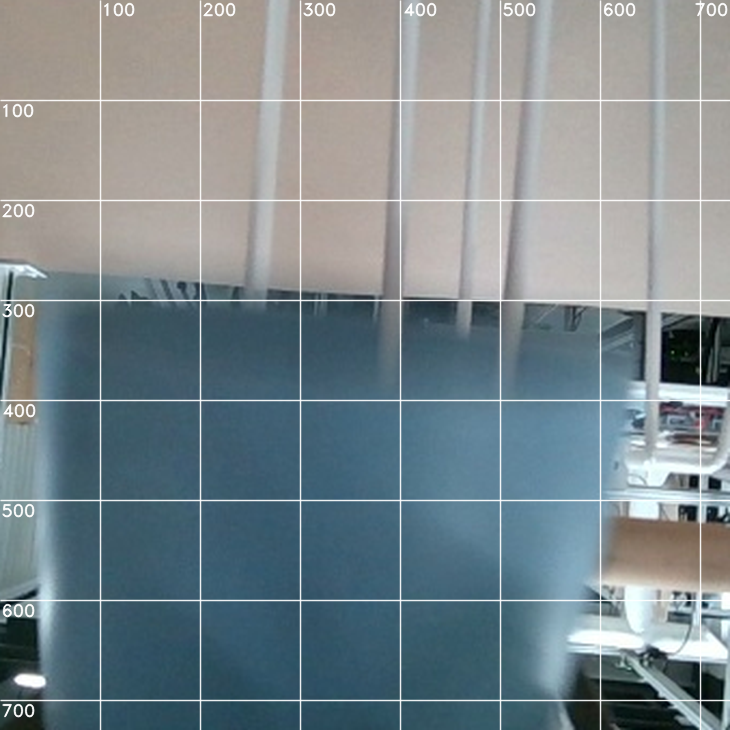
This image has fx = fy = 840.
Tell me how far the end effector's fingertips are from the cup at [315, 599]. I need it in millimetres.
85 millimetres
